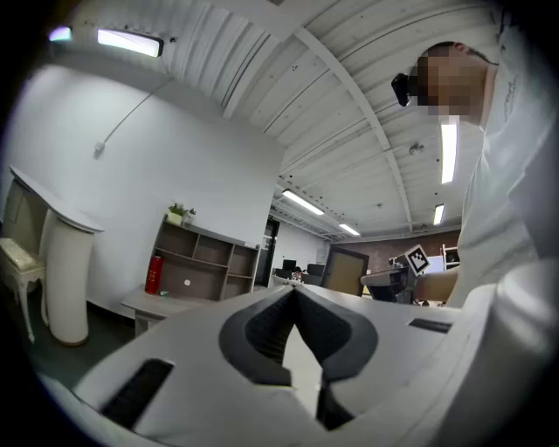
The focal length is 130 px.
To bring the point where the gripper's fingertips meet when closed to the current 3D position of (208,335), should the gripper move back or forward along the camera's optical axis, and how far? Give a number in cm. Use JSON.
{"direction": "back", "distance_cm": 6.5}

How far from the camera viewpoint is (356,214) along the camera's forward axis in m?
3.61

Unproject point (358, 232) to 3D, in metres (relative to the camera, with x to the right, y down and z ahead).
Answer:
(2.659, 0.394, 4.363)

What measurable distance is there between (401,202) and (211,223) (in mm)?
3789

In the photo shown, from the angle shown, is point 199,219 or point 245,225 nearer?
point 199,219

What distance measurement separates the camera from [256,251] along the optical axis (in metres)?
1.30

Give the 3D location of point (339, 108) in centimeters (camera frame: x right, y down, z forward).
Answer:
(64.1, -132.6, 119.3)

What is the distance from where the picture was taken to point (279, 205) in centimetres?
364.3

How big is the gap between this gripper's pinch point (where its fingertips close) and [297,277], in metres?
3.75

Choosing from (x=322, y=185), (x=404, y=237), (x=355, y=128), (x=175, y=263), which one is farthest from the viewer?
(x=404, y=237)

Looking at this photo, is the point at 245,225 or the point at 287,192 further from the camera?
the point at 287,192

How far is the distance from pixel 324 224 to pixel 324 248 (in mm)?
1357

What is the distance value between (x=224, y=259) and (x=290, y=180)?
84.53 inches

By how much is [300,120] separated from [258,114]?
55.9cm

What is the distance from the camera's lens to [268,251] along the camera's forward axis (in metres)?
3.84

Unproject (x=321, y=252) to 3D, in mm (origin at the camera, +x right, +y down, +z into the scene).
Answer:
(1566, 1302, 5320)

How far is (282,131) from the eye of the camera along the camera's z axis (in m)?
1.67

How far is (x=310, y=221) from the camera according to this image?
4.29m

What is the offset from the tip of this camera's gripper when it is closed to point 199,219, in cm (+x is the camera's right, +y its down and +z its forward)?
(-78.0, -7.3, 96.9)

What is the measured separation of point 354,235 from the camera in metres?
5.00

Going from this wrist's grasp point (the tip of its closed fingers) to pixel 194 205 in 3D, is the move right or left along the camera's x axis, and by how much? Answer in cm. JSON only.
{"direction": "left", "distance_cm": 82.8}

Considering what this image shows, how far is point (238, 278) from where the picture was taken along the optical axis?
118.8cm

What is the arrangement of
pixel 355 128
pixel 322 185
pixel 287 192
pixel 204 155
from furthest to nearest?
pixel 322 185, pixel 287 192, pixel 355 128, pixel 204 155

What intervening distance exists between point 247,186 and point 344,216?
11.375ft

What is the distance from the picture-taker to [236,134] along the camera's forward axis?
4.599ft

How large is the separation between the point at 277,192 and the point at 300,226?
1740 millimetres
